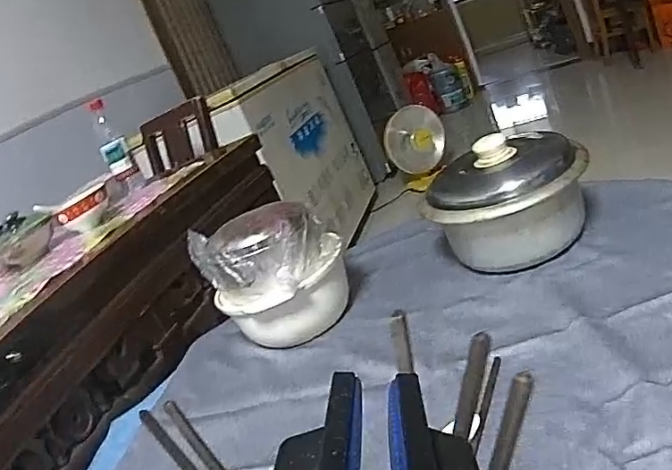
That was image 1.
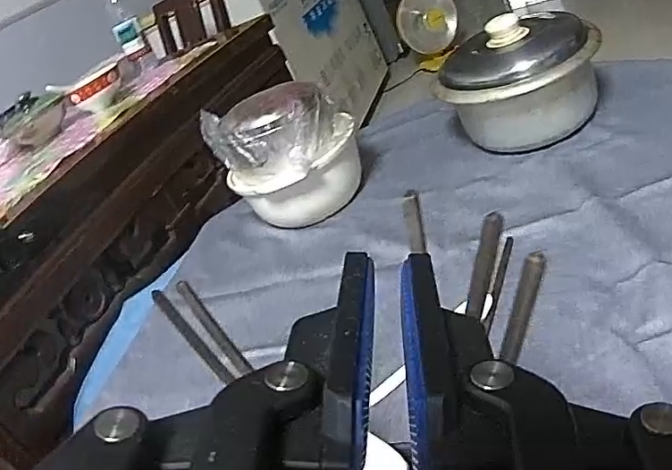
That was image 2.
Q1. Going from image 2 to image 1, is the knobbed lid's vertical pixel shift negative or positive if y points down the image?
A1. Positive.

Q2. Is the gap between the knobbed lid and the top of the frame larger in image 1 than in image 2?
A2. Yes.

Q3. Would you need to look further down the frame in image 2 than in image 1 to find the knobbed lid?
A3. No.

